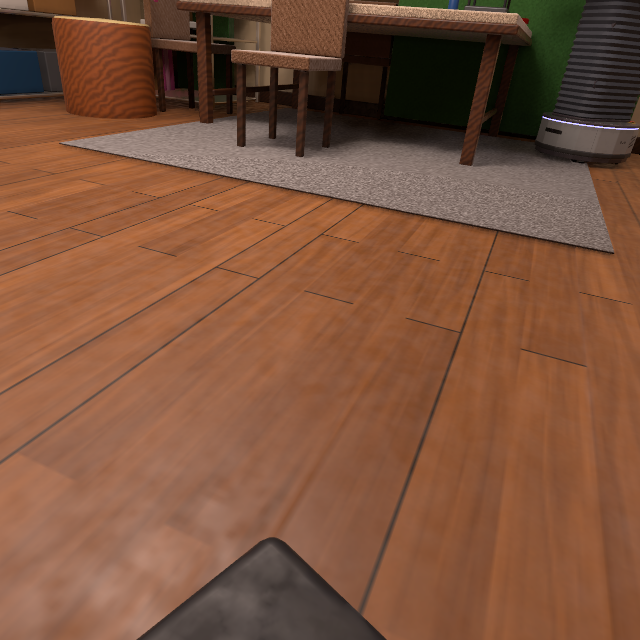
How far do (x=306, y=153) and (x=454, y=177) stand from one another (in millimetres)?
809

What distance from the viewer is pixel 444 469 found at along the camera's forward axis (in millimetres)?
725

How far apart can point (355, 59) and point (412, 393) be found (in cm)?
403.1

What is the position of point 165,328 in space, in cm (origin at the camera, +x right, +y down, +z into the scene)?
(-32.1, 1.8, 100.5)

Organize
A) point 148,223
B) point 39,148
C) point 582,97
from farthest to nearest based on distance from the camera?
point 582,97 → point 39,148 → point 148,223

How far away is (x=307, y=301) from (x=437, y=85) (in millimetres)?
3450

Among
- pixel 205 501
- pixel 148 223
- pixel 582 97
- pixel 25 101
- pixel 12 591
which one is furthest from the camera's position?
pixel 25 101

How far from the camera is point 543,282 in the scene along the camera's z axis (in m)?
1.38

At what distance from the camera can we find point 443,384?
0.91m

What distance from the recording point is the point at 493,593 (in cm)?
56.2

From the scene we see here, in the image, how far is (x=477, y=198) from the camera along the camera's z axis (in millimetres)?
2103

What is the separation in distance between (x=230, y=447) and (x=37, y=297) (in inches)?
25.51

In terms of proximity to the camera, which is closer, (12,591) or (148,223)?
(12,591)

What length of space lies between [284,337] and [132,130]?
2.46 m

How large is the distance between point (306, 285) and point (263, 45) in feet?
13.78

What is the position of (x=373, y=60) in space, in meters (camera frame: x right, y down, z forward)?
(0.452, -2.193, 4.090)

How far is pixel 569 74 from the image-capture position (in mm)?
3027

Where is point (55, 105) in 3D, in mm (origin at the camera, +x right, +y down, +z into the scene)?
(-1919, -1556, 3512)

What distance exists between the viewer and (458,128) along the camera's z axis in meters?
4.15

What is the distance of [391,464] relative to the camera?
0.72 m

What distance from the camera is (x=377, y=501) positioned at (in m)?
0.66

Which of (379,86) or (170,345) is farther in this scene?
(379,86)

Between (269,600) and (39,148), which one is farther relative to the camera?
(39,148)
